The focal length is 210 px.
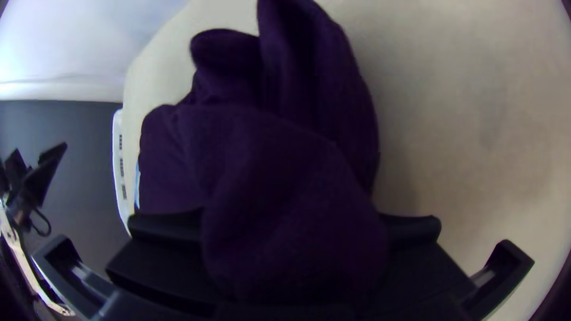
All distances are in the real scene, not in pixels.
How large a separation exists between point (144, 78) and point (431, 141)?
18.18 inches

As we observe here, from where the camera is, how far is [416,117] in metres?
0.087

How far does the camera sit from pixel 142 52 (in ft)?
1.221

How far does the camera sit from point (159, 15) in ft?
1.155

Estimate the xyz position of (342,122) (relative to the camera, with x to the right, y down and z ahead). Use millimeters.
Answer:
(20, -5, 71)

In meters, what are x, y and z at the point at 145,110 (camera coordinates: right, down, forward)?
(-0.268, -0.048, 0.321)

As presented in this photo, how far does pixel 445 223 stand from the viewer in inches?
2.95

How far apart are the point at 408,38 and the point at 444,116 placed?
0.148 feet

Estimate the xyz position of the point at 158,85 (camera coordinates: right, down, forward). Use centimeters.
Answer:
(-20.5, -8.1, 27.5)

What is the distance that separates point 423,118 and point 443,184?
35mm

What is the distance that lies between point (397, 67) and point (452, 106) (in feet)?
0.117

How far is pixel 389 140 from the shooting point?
3.76 inches

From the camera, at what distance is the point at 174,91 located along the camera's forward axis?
0.766ft

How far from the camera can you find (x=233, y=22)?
0.165m

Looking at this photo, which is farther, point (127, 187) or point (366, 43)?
point (127, 187)

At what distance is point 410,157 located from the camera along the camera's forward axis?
0.292ft

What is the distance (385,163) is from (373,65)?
0.053 m

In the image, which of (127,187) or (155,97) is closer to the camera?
(155,97)

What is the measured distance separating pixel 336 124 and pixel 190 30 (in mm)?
242

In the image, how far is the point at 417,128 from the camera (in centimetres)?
8.7

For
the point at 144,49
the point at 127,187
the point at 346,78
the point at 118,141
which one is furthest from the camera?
the point at 118,141

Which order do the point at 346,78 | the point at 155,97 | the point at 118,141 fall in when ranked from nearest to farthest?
the point at 346,78 < the point at 155,97 < the point at 118,141

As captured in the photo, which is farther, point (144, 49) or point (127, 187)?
point (127, 187)
